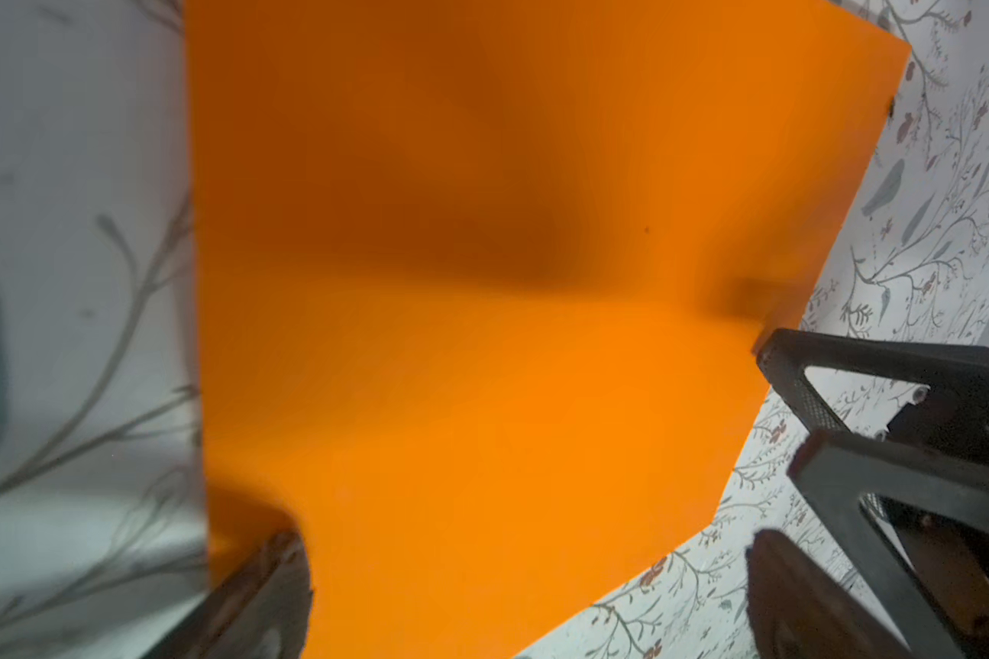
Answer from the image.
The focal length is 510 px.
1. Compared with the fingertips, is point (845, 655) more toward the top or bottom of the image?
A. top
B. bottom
B. bottom
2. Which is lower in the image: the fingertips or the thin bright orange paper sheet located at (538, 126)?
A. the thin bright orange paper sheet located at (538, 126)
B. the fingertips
B. the fingertips
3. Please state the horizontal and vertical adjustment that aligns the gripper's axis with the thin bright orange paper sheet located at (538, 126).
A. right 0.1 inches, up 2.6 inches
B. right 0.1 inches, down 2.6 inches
A. right 0.1 inches, up 2.6 inches
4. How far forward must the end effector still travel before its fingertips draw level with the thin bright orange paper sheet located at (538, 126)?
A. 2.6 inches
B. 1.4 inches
B. 1.4 inches
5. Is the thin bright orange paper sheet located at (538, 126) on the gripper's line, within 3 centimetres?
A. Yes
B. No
B. No
